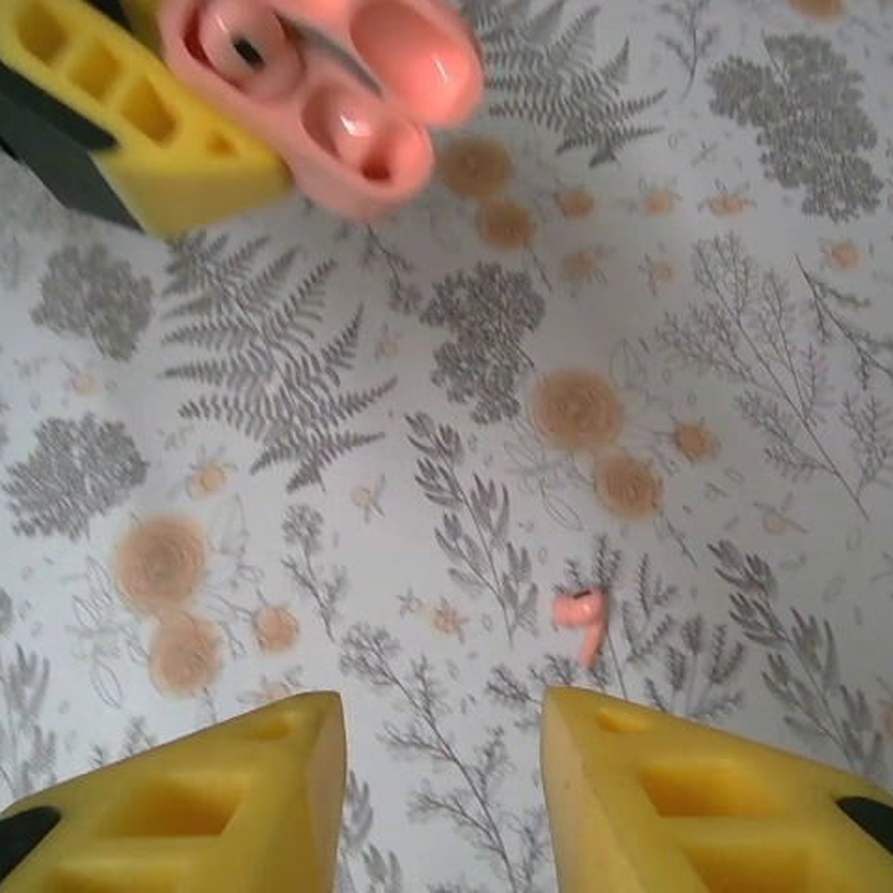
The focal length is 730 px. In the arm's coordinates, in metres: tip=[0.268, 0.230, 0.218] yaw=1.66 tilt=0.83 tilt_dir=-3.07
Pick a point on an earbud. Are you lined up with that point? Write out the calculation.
Earbud: pixel (246, 41)
Where the gripper would land if it went straight down: (431, 739)
Offset right in the picture ≈ -0.035 m
Offset up in the picture ≈ 0.121 m
Picture right, in the arm's axes = (cos(yaw), sin(yaw)) = (cos(1.66), sin(1.66)) = (-0.089, 0.996)
Picture up, in the arm's axes = (-sin(yaw), cos(yaw)) = (-0.996, -0.089)
Move = offset right × picture right + offset up × picture up = -0.035 × (-0.089, 0.996) + 0.121 × (-0.996, -0.089) = (-0.117, -0.046) m
New position = tip + move = (0.268, 0.230) + (-0.117, -0.046) = (0.151, 0.184) m
Distance to move = √((-0.117)² + (-0.046)²) = 0.126 m
Lined up (within 0.02 m)? 0.126 ≥ 0.02, so no
